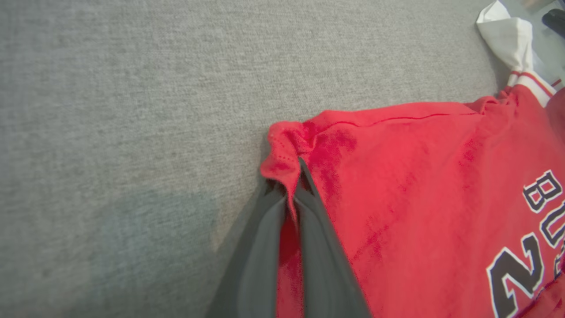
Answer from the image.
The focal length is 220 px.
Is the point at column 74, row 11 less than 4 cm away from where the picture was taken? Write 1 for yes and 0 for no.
0
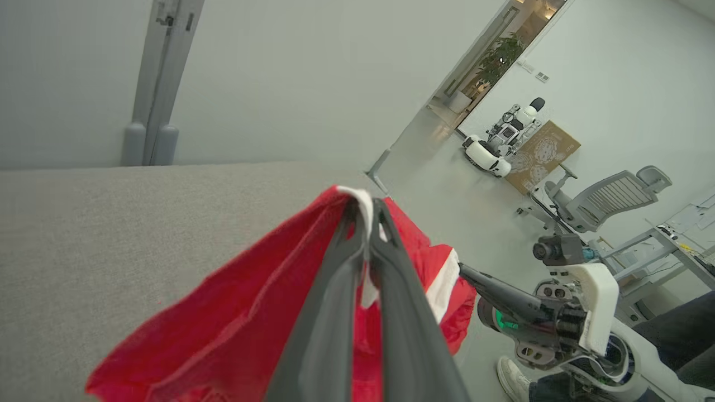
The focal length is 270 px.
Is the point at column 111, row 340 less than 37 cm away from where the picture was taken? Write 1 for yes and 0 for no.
1
